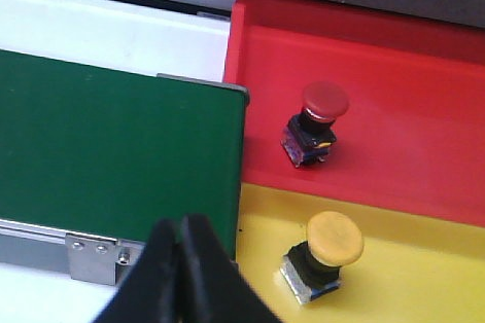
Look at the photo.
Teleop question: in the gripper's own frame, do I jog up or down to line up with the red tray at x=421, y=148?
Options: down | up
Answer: down
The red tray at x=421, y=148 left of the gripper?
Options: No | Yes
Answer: No
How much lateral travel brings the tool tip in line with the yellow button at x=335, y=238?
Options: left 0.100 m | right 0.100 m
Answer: right 0.100 m
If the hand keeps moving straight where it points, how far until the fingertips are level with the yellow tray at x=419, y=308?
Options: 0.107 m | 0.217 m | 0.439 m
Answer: 0.217 m
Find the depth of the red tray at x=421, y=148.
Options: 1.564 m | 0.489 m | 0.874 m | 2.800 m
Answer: 0.489 m
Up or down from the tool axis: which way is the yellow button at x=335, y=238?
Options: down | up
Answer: down
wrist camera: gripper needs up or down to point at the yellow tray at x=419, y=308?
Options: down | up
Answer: down
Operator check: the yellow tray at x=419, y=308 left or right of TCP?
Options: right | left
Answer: right
